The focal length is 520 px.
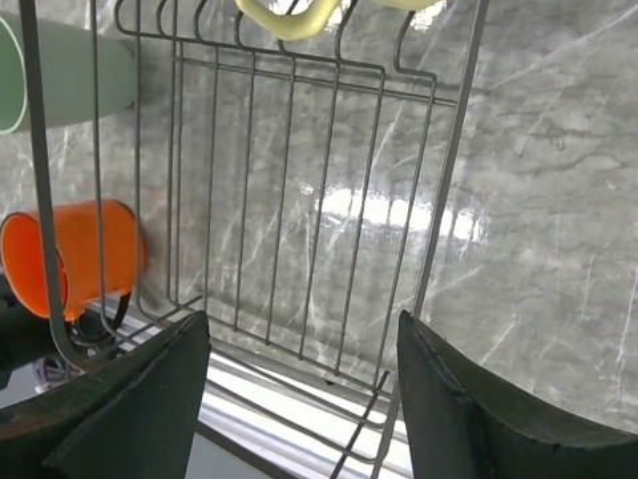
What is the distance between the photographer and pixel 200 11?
1.241 feet

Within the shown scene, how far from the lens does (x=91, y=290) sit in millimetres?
424

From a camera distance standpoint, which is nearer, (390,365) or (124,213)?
(390,365)

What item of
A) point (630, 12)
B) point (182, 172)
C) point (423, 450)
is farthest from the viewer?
point (182, 172)

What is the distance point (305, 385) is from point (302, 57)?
0.800ft

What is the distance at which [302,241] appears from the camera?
38.2 centimetres

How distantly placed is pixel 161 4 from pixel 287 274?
22.2cm

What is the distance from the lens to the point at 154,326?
0.484 meters

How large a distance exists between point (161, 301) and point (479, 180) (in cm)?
30.3

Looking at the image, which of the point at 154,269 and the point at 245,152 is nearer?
the point at 245,152

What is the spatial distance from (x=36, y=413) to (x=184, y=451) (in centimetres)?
5.1

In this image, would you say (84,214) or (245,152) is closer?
(245,152)

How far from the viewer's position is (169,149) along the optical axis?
42.4 centimetres

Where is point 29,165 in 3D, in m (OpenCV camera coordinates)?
(-0.291, -0.074, 0.524)

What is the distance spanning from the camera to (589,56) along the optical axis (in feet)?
0.882

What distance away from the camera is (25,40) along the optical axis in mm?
306

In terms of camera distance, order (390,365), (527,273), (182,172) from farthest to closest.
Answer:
(182,172) → (390,365) → (527,273)

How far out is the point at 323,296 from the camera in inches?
15.13

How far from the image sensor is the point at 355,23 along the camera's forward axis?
0.325 metres

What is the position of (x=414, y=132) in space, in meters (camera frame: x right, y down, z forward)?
(0.058, -0.065, 0.323)

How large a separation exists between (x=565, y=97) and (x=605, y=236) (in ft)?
0.255

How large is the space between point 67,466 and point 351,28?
31.0 centimetres

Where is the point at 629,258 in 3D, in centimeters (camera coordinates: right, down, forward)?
(16.8, 1.1, 28.0)
